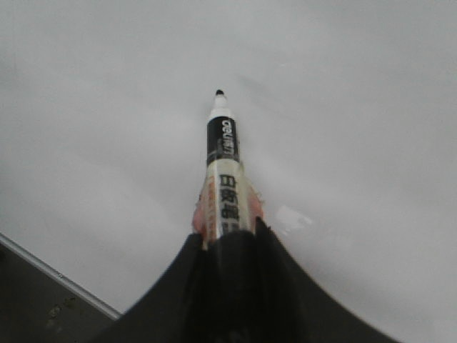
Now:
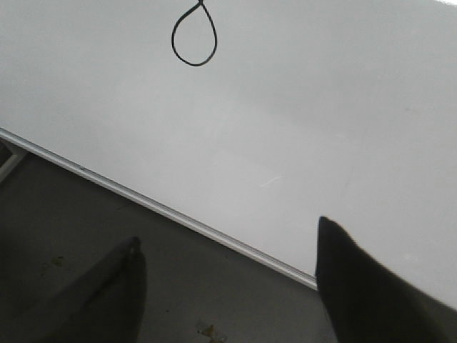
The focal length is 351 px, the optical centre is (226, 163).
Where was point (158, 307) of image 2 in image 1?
out of view
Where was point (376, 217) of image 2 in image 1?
out of view
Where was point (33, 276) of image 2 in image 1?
[43, 318]
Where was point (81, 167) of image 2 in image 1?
[62, 273]
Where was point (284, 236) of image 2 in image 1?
out of view
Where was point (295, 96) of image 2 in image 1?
[347, 260]
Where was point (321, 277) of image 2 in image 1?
on the gripper
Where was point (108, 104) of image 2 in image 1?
[87, 213]
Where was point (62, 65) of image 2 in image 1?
[31, 160]
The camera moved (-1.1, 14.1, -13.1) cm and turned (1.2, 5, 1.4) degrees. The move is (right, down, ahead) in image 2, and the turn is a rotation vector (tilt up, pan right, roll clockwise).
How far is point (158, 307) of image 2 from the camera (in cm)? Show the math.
Same point in image 1: out of view, so can't triangulate
Depth ≈ 112.1 cm
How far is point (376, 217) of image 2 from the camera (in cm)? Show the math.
Same point in image 1: out of view, so can't triangulate
Depth ≈ 40.0 cm
